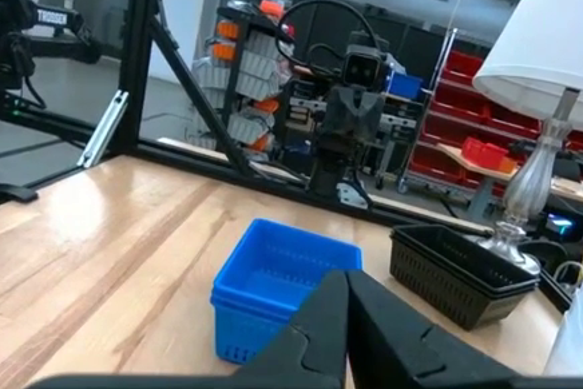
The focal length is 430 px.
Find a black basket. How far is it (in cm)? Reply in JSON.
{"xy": [474, 285], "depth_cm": 46.2}
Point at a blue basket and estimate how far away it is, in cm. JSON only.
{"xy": [282, 257], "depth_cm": 44.8}
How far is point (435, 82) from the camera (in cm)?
406.1
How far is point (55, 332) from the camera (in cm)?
32.3
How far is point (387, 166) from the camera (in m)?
4.710
